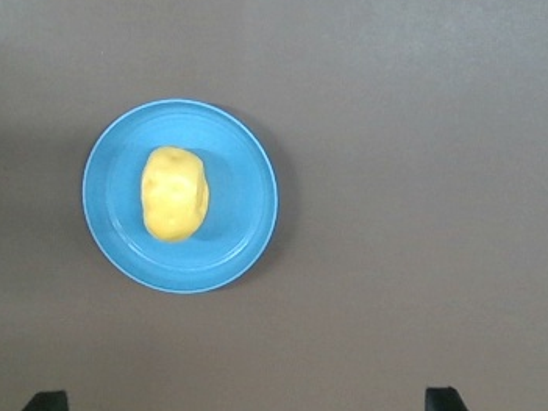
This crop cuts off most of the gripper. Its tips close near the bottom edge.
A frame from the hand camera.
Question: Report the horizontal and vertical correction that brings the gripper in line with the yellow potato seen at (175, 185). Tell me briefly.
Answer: 0.090 metres to the left and 0.008 metres up, roughly.

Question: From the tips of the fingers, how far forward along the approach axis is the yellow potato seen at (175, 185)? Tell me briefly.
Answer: Still 0.402 metres.

